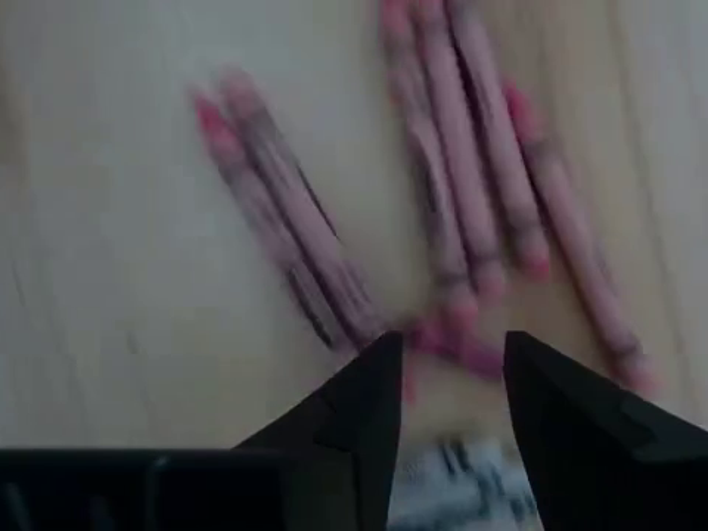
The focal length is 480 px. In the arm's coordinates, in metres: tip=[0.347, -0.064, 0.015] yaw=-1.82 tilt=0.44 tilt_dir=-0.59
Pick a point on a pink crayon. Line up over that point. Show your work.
Pink crayon: pixel (487, 98)
Going straight down, the gripper lands at: (439, 340)
Offset right in the picture ≈ 0.012 m
Offset up in the picture ≈ 0.067 m
Picture right, in the arm's axes = (cos(yaw), sin(yaw)) = (cos(-1.82), sin(-1.82)) = (-0.247, -0.969)
Picture up, in the arm's axes = (-sin(yaw), cos(yaw)) = (0.969, -0.247)
Move = offset right × picture right + offset up × picture up = 0.012 × (-0.247, -0.969) + 0.067 × (0.969, -0.247) = (0.062, -0.028) m
Goal = tip + move = (0.347, -0.064) + (0.062, -0.028) = (0.409, -0.092) m
Length of the move = √(0.062² + (-0.028)²) = 0.068 m
Already lined up (within 0.02 m)? 0.068 ≥ 0.02, so no
